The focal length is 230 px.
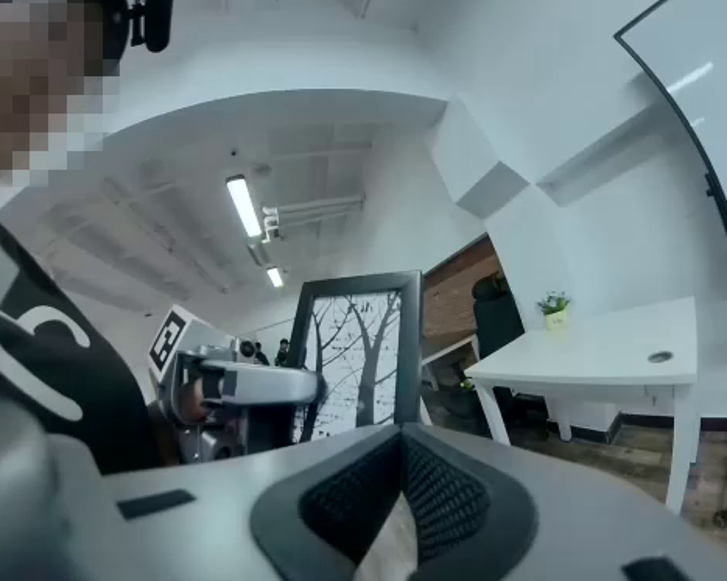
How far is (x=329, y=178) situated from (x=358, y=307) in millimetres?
3346

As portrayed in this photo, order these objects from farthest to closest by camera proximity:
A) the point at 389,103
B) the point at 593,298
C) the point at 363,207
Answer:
1. the point at 363,207
2. the point at 389,103
3. the point at 593,298

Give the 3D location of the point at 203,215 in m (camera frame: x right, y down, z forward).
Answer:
(-2.378, -1.113, 3.209)

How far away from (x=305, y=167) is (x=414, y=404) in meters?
3.22

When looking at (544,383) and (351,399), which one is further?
(544,383)

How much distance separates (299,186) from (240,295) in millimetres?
3580

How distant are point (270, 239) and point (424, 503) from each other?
380.0 cm

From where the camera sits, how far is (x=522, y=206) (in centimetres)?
104.4

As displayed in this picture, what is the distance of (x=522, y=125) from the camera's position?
923mm

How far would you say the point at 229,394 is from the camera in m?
0.17

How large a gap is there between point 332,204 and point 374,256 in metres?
0.92

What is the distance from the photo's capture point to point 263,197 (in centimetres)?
309.4

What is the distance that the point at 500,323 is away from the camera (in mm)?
1370

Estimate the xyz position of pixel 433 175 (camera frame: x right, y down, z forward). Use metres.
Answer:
(0.549, -0.966, 1.803)

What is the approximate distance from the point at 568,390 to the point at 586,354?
14.8 cm

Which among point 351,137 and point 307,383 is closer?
point 307,383

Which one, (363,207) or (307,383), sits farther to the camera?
(363,207)

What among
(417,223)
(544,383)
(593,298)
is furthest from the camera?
(417,223)

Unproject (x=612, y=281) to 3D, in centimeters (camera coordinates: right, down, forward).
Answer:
(120.9, -7.9, 77.3)

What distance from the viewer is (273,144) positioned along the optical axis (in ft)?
7.74

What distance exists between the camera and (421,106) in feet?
3.84

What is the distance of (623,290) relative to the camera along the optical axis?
722mm

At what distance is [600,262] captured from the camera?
82.4 centimetres
